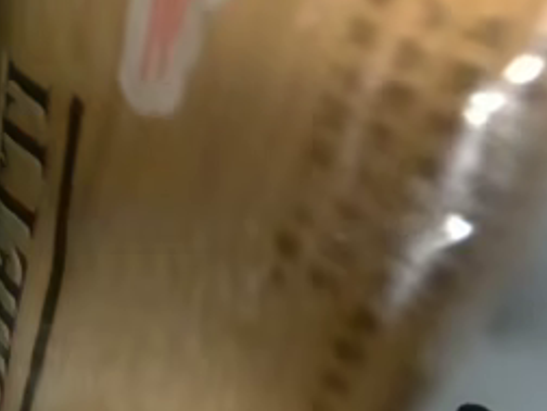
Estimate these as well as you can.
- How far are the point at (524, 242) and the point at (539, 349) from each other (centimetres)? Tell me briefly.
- Measured in 3D, the distance from the point at (524, 242) to the point at (539, 349) is 2.1 cm.
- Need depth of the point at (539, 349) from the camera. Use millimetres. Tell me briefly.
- The estimated depth of the point at (539, 349) from the camera is 122 mm.
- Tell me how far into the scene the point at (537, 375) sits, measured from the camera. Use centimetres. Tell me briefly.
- Seen from the camera, the point at (537, 375) lies at a depth of 12.4 cm.
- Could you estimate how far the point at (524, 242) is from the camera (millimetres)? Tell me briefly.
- The z-distance from the camera to the point at (524, 242) is 112 mm.
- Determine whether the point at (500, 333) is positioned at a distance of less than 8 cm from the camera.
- no
